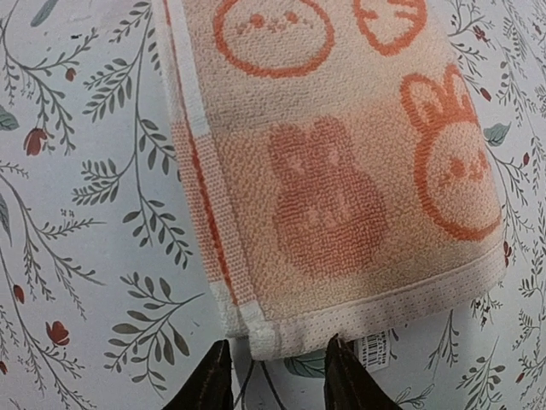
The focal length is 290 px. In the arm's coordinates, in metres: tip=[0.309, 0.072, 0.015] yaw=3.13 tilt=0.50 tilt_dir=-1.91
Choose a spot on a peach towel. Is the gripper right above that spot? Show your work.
Peach towel: pixel (336, 170)
Going straight down, the gripper lands at: (278, 352)
Offset right in the picture ~ 0.022 m
Offset up in the picture ~ 0.063 m
Picture right, in the arm's axes = (cos(yaw), sin(yaw)) = (cos(3.13), sin(3.13)) = (-1.000, 0.012)
Picture up, in the arm's axes = (-sin(yaw), cos(yaw)) = (-0.012, -1.000)
Move = offset right * picture right + offset up * picture up = 0.022 * (-1.000, 0.012) + 0.063 * (-0.012, -1.000) = (-0.023, -0.063) m
Target = tip + move = (0.309, 0.072) + (-0.023, -0.063) = (0.286, 0.009) m
Length of the move = sqrt((-0.023)**2 + (-0.063)**2) = 0.067 m
Lined up (within 0.02 m)? 0.067 >= 0.02, so no
